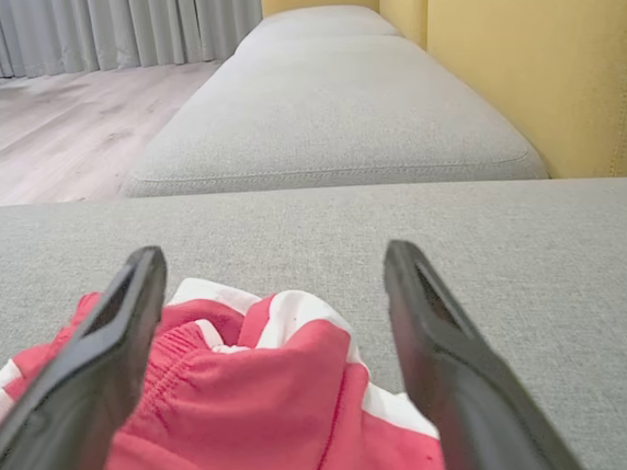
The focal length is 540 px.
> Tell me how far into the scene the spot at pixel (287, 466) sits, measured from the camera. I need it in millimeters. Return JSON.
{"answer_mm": 183}
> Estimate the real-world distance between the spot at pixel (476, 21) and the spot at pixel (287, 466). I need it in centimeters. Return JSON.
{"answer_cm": 106.2}
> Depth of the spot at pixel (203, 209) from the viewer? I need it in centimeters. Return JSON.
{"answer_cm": 46.5}
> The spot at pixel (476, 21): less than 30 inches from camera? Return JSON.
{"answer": false}
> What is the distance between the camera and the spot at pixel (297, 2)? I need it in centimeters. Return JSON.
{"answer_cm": 279.3}
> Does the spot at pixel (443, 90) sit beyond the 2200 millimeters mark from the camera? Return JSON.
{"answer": false}
